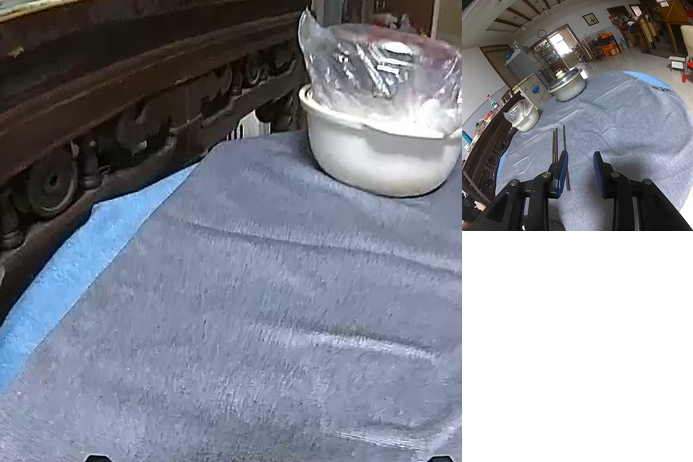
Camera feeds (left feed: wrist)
Out of pixel (x=429, y=221) and pixel (x=297, y=319), which is closer in? Reply in plain English.
=> In the depth comparison of pixel (x=429, y=221) and pixel (x=297, y=319), the closer one is pixel (x=297, y=319).
Out of pixel (x=155, y=35) and the grey tablecloth at (x=306, y=363), which is closer in? Reply in plain English.
=> In the depth comparison of pixel (x=155, y=35) and the grey tablecloth at (x=306, y=363), the closer one is the grey tablecloth at (x=306, y=363).
Out of pixel (x=93, y=421) and pixel (x=93, y=143), which is closer in? Reply in plain English.
=> In the depth comparison of pixel (x=93, y=421) and pixel (x=93, y=143), the closer one is pixel (x=93, y=421).
